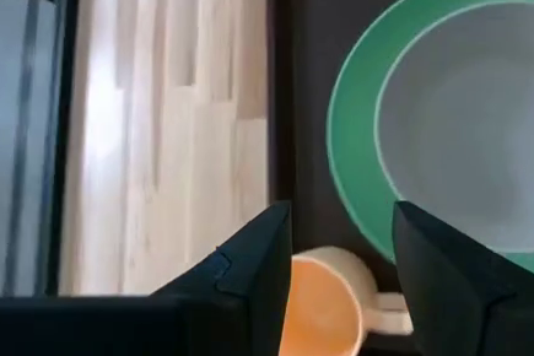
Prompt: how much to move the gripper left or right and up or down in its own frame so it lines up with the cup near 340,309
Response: To center the cup near 340,309 on the tool axis, the gripper moves 1.0 cm to the right and 15.7 cm down.

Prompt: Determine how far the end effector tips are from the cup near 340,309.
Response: The cup near 340,309 lies roughly 21.3 cm from the fingertips.

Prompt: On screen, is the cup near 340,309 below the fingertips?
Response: Yes.

